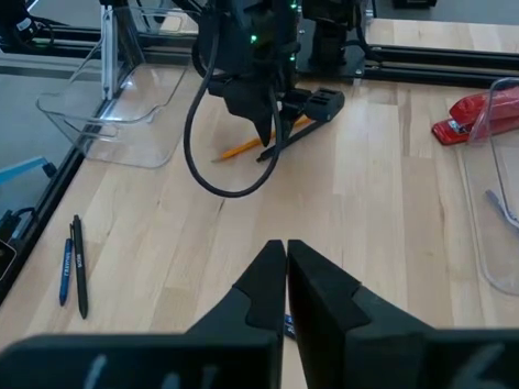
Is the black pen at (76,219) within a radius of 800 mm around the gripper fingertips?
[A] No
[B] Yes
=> [B]
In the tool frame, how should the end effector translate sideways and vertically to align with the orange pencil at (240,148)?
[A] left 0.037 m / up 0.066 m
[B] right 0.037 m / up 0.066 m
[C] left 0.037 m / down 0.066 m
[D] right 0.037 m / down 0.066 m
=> [C]
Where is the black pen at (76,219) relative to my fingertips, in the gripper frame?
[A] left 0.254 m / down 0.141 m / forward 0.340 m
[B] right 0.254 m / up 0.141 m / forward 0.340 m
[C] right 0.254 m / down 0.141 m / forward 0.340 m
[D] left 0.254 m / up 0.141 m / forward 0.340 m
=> [A]
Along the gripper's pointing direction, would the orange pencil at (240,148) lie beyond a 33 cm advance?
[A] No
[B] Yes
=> [B]
